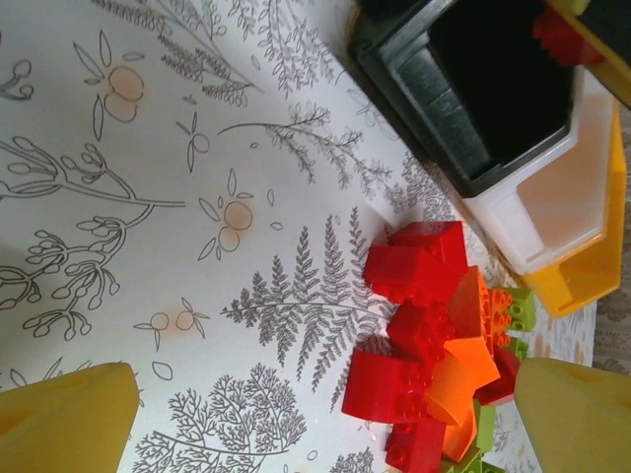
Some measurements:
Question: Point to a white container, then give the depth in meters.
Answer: (557, 197), 0.318 meters

